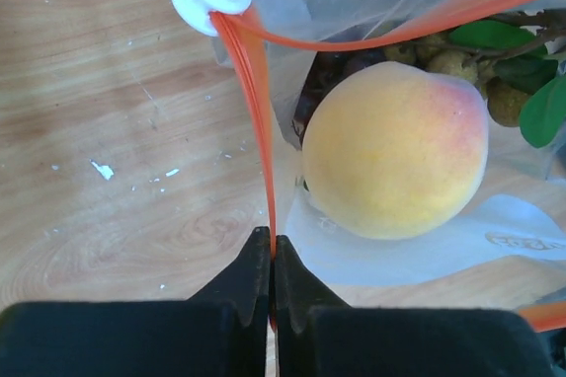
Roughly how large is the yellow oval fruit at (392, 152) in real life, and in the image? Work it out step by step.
True size ≈ 7.7 cm
Endpoints: (306, 131), (482, 175)
Size in the image = √((482 − 306)² + (175 − 131)²) = 181 px
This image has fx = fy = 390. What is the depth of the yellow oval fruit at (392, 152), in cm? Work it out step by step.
Depth = focal length × true size / size in the image = 390 × 7.7 / 181 = 16.6 cm
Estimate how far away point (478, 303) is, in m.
0.332
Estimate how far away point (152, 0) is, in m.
0.234
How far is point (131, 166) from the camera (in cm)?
24.6
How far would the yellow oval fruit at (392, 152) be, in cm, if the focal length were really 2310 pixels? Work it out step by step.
Depth = focal length × true size / size in the image = 2310 × 7.7 / 181 = 98.3 cm
